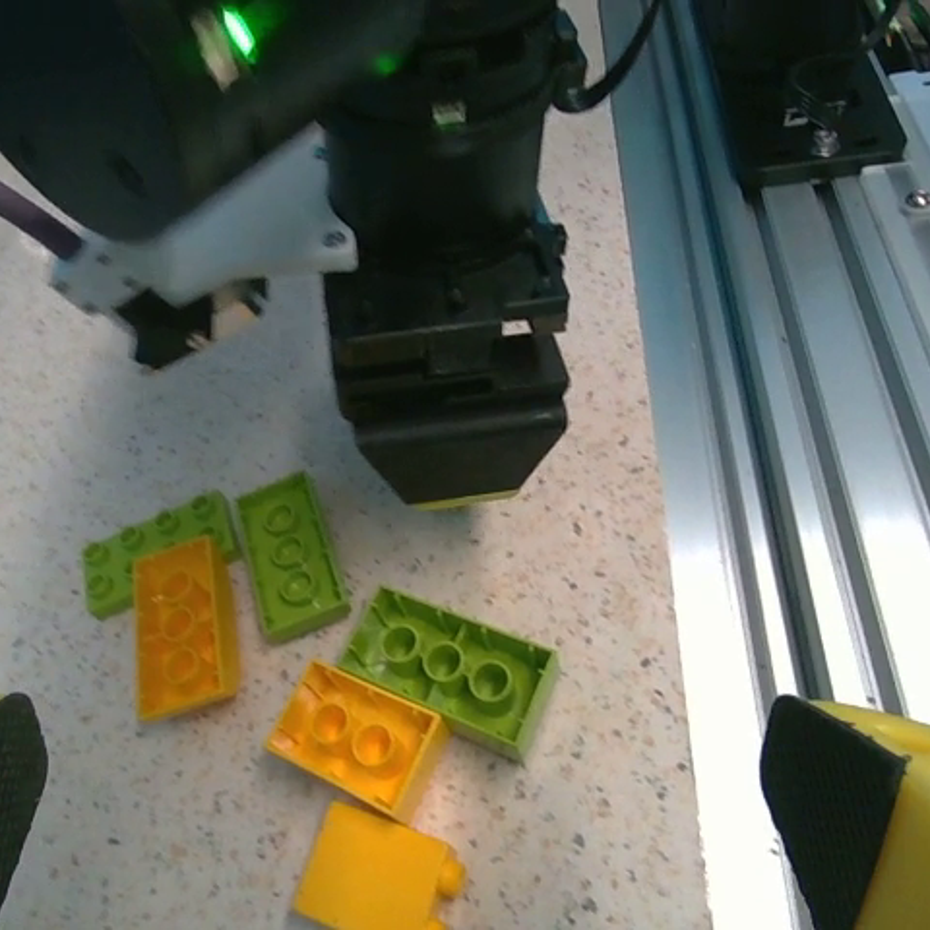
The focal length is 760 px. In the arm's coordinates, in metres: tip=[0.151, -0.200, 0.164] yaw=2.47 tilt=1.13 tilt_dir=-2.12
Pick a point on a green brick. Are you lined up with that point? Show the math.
Green brick: at (489, 679)
Where the gripper would land, going straight down: (533, 899)
Error right in the picture ≈ -0.007 m
Error up in the picture ≈ 0.060 m
Picture right, in the arm's axes = (cos(yaw), sin(yaw)) = (cos(2.47), sin(2.47)) = (-0.783, 0.622)
Picture up, in the arm's axes = (-sin(yaw), cos(yaw)) = (-0.622, -0.783)
Move = error right × picture right + error up × picture up = -0.007 × (-0.783, 0.622) + 0.060 × (-0.622, -0.783) = (-0.032, -0.051) m
Goal = tip + move = (0.151, -0.200) + (-0.032, -0.051) = (0.119, -0.251) m
Length of the move = √((-0.032)² + (-0.051)²) = 0.060 m
Lined up (within 0.02 m)? 0.060 ≥ 0.02, so no
